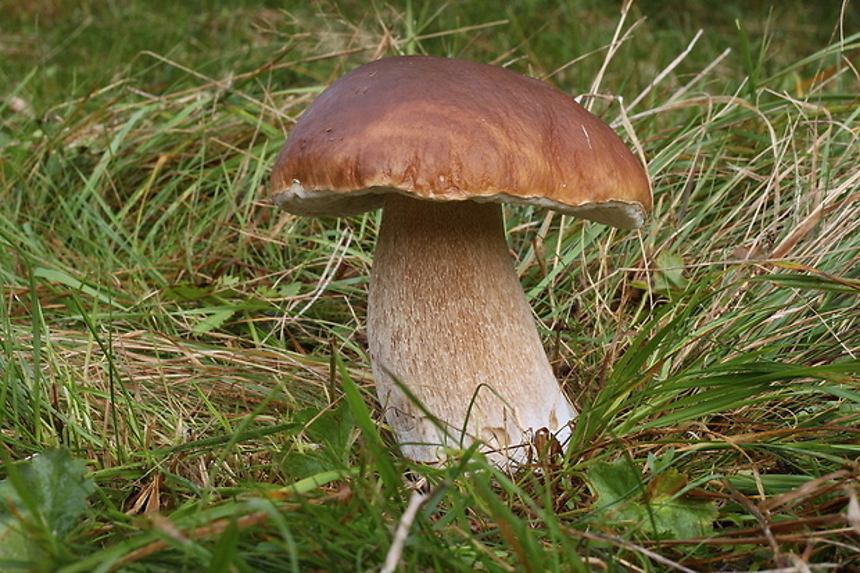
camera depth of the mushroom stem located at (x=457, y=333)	431 mm
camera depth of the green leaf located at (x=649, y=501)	370 mm
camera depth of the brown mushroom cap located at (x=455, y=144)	364 mm
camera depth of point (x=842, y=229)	477 mm
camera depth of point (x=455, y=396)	429 mm
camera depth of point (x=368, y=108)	377 mm
